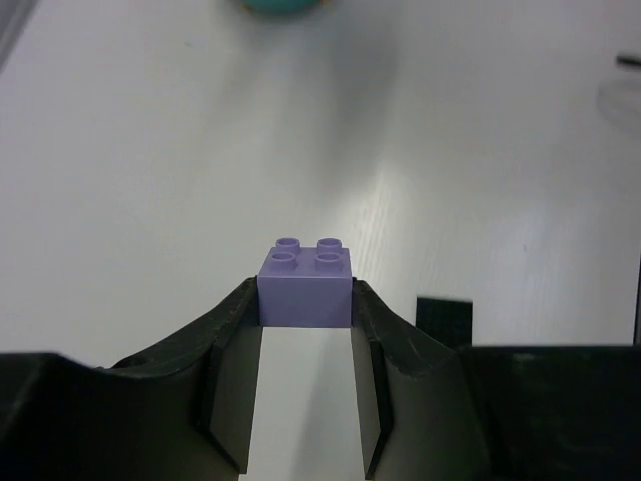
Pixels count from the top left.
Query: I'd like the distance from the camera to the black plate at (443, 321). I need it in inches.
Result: About 13.2 inches
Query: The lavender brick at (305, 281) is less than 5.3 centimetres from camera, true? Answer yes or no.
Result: No
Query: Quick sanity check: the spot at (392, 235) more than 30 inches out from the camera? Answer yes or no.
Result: No
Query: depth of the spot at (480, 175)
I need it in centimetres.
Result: About 36.6 centimetres
